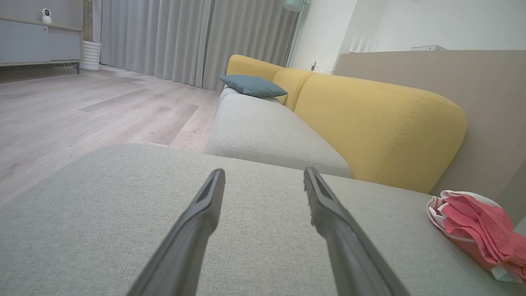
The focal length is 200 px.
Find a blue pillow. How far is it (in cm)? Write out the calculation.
Pixel: (251, 85)
Edge pixels: (219, 78), (287, 94)
Size in pixels = √((287 − 219)² + (94 − 78)²) = 70 px
Real size ≈ 65.6 cm
Distance = focal length × real size ÷ size in pixels = 200 × 65.6 ÷ 70 = 187.4 cm
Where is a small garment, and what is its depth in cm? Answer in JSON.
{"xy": [476, 230], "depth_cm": 32.2}
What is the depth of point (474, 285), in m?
0.295
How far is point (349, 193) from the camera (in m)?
0.465
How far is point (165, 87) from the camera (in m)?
2.821
